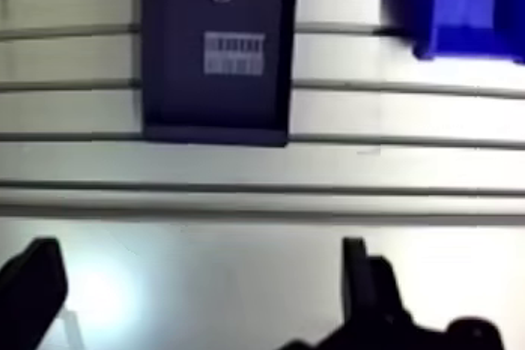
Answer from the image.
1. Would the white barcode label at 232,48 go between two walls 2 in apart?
yes
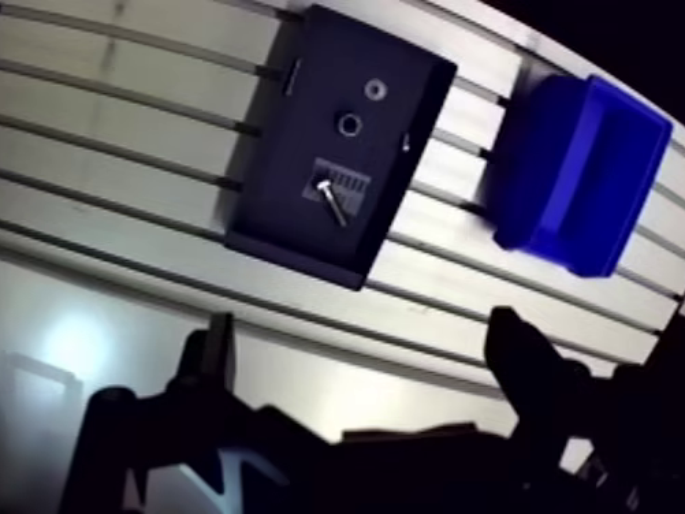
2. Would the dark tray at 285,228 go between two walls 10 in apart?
yes
